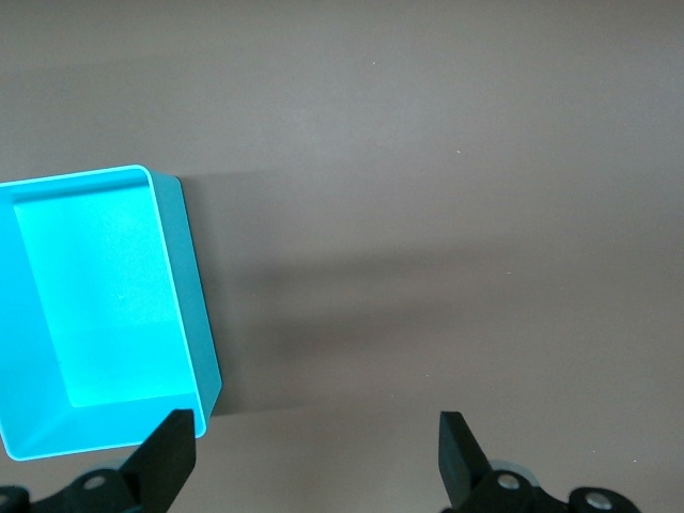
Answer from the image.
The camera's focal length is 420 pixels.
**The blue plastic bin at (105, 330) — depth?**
About 56.8cm

